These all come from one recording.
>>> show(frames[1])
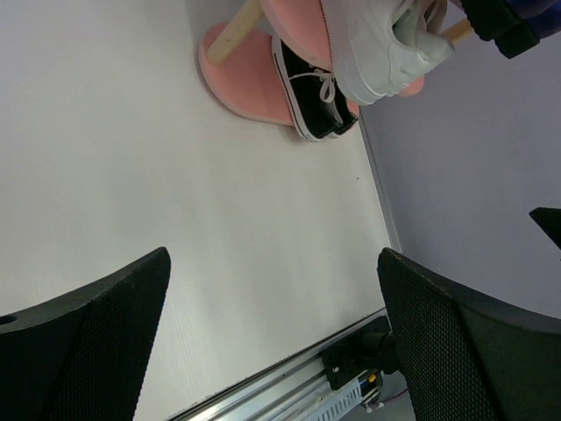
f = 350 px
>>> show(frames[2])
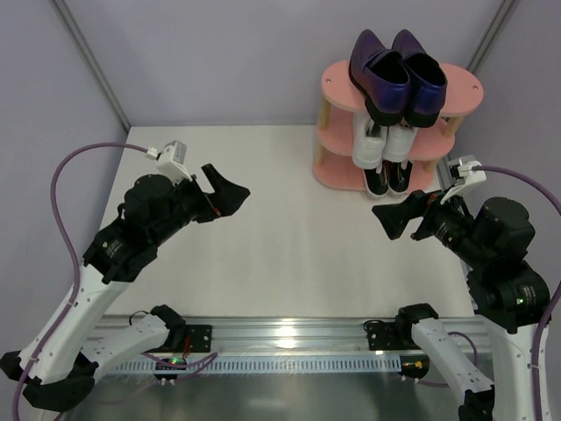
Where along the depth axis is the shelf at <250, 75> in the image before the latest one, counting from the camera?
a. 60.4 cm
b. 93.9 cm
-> a
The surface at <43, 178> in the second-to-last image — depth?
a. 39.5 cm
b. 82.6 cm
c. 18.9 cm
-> a
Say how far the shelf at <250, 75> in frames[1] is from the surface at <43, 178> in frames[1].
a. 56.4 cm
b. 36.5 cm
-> b
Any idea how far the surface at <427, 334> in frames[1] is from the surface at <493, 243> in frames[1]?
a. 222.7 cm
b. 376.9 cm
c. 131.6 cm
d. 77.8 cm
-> d
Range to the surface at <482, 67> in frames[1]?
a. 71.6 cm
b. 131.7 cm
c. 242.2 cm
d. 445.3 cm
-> a
